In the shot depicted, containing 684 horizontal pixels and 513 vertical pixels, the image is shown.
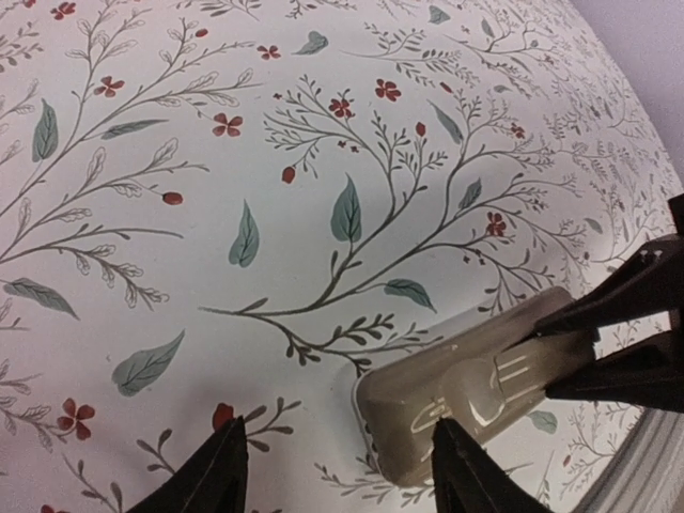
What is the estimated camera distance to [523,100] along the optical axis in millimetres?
244

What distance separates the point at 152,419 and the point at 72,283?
0.057m

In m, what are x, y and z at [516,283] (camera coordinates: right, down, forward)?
(0.096, 0.017, 0.181)

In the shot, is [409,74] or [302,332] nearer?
[302,332]

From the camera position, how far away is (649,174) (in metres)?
0.326

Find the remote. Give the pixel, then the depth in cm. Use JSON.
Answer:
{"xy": [470, 395], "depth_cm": 12.5}

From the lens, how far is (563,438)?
16.4 cm

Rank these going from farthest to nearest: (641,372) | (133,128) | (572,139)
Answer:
(572,139)
(133,128)
(641,372)

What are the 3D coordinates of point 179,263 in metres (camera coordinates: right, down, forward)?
(-0.059, 0.004, 0.125)

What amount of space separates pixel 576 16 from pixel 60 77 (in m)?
0.689

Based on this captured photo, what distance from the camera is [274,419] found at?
12.1 cm

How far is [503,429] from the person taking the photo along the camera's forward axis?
13.1 cm

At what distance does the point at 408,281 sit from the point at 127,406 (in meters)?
0.123

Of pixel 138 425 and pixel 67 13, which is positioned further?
pixel 67 13

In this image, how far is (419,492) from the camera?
0.424 feet

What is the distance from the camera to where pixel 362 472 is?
4.91 inches

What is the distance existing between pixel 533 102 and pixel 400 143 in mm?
160

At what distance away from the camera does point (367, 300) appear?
14.7cm
